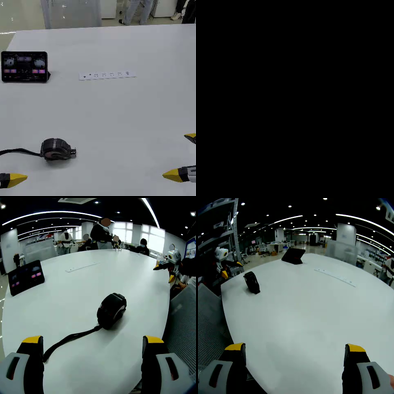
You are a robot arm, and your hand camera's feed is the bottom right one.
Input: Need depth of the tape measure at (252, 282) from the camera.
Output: 13.7 inches.
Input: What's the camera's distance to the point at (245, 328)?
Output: 8.6 inches.
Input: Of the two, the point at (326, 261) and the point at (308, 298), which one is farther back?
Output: The point at (326, 261).
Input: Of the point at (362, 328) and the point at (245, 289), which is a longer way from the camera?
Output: The point at (245, 289).
